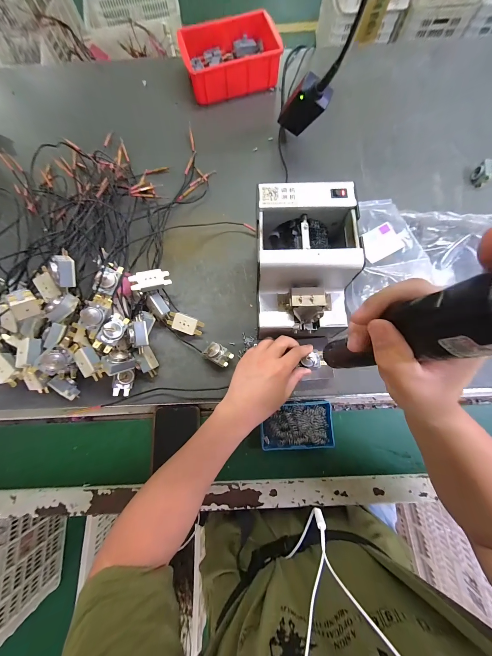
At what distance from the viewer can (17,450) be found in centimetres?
38.7

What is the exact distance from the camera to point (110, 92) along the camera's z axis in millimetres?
546

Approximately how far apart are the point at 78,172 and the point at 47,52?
1.644 metres

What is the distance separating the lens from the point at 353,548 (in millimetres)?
314

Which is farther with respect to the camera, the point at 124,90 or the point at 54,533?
the point at 54,533

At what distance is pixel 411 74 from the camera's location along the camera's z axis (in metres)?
0.523

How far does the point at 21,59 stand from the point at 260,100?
1819mm

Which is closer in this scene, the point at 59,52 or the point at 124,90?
the point at 124,90

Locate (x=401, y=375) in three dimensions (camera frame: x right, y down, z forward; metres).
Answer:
(0.100, 0.031, 0.150)

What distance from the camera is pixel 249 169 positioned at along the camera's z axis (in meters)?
0.480

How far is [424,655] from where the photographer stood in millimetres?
191

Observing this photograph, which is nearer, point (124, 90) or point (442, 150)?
point (442, 150)

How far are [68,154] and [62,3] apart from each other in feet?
6.209

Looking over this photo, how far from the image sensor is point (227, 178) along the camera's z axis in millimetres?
474

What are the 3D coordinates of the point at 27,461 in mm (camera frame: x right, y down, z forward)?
(-362, 220, 387)

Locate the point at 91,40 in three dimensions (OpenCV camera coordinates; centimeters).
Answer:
(-83.3, -154.5, 125.9)

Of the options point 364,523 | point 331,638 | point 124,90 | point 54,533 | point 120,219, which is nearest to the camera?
point 331,638

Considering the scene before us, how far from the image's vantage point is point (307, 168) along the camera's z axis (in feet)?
1.592

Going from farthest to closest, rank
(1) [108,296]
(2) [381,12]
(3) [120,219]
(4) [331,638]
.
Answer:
1. (2) [381,12]
2. (3) [120,219]
3. (1) [108,296]
4. (4) [331,638]

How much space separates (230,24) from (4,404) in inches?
33.95

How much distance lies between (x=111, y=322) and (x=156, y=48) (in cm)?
180.9

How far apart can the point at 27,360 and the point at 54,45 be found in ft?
6.933

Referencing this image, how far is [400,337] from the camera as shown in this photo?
0.474 feet
